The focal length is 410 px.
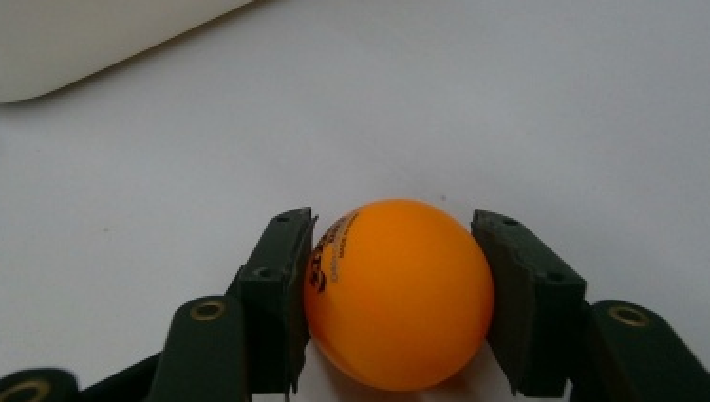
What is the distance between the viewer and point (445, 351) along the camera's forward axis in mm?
65

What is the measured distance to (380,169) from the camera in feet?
0.45

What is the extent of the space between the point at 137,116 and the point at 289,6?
0.09 metres

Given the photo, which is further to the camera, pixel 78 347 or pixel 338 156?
pixel 338 156

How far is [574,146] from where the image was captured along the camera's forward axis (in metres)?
0.14

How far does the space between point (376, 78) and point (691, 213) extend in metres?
0.11

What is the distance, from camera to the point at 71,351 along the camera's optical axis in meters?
0.11

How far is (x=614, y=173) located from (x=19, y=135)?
8.31 inches

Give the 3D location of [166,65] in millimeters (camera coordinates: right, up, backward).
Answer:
(-80, 58, -175)

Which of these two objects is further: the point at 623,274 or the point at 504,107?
the point at 504,107

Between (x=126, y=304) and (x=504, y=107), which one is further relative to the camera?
(x=504, y=107)

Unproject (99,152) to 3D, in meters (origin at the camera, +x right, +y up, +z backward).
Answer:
(-0.093, 0.018, -0.148)

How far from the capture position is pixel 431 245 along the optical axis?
0.07m

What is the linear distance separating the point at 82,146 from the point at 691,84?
22.2 cm

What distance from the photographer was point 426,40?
0.572ft

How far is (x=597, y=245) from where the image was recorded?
0.12 meters

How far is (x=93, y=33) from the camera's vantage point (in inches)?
5.98

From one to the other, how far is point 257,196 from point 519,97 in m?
0.10

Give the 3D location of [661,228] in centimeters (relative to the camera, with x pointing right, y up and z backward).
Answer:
(8.7, -0.8, -11.7)

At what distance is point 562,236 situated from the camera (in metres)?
0.12

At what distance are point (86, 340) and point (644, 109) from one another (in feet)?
0.62
